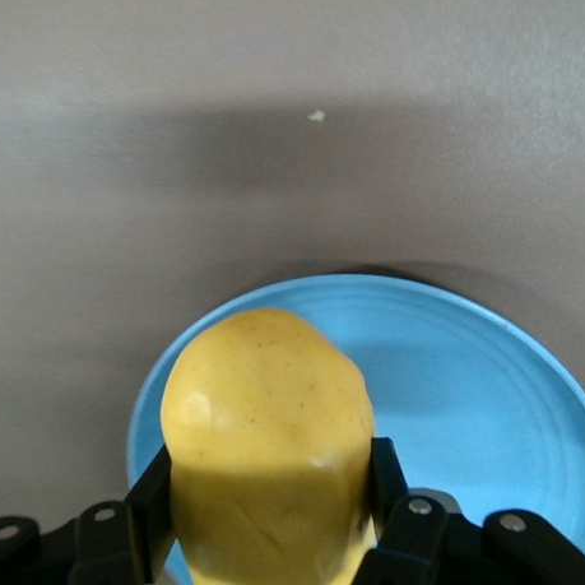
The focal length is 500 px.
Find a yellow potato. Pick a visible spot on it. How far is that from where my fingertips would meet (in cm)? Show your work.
Where the fingertips would meet: at (277, 460), depth ≈ 16.4 cm
Yellow potato: at (267, 451), depth ≈ 12.0 cm
Forward = object depth - fingertip depth = 12.0 - 16.4 = -4.4 cm
Right of the fingertips ≈ 0.0 cm
Down from the fingertips ≈ -1.8 cm
Distance = √(forward² + right² + down²) = √((-4.4)² + 0.0² + (-1.8)²) = 4.8 cm
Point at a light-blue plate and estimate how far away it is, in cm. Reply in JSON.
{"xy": [498, 408], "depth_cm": 19.4}
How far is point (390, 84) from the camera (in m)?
0.17
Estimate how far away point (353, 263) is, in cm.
19.5
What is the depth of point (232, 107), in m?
0.19
